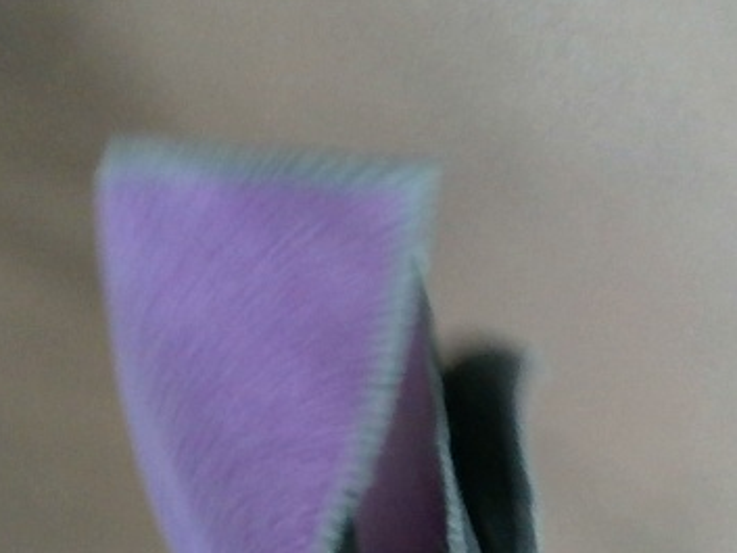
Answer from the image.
- Is the point at (712, 261) nearer to the camera than the towel at (262, 376), or the other way round?
= towel at (262, 376)
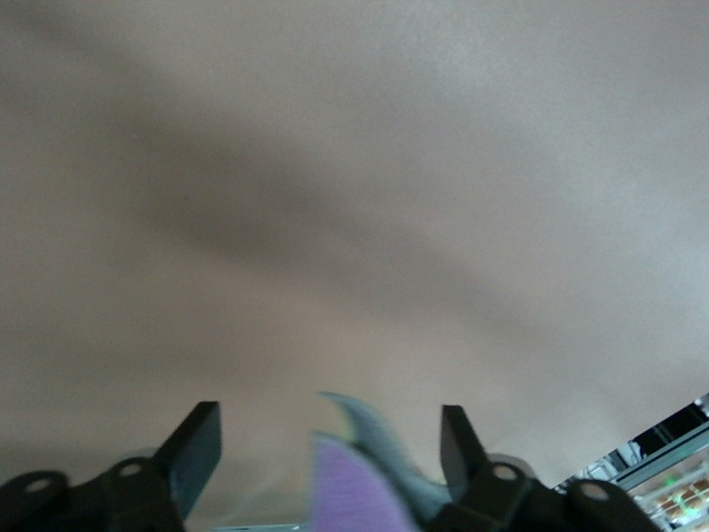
- Is the point at (58, 200) nearer to the camera than the towel at (361, 481), or the other way round?
= towel at (361, 481)
